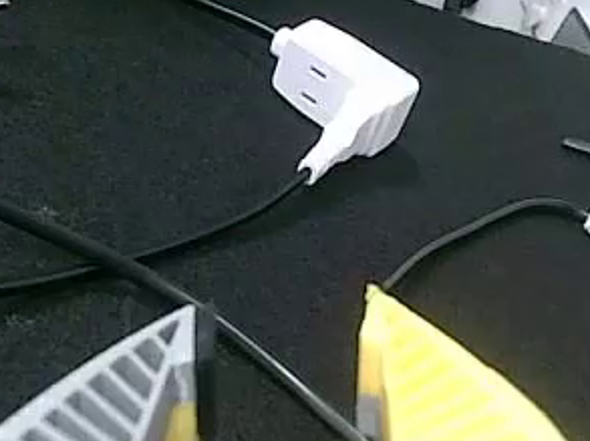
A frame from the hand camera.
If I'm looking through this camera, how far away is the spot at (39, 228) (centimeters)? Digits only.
24.0
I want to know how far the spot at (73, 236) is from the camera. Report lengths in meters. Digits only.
0.241
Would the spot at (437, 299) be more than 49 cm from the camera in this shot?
no
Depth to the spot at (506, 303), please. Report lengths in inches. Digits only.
11.5
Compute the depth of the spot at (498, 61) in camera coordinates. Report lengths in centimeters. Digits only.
40.8
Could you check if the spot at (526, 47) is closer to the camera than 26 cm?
no
